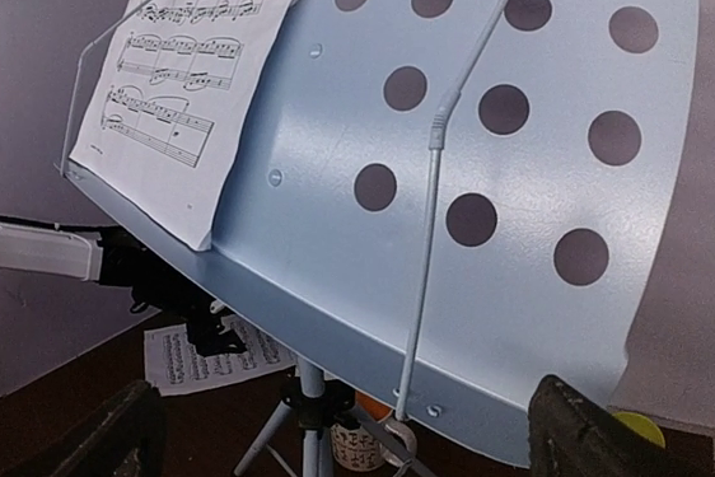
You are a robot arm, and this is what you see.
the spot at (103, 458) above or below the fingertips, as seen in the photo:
below
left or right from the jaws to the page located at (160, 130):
left
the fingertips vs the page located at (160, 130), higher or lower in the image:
lower
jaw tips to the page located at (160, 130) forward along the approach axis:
7.1 inches
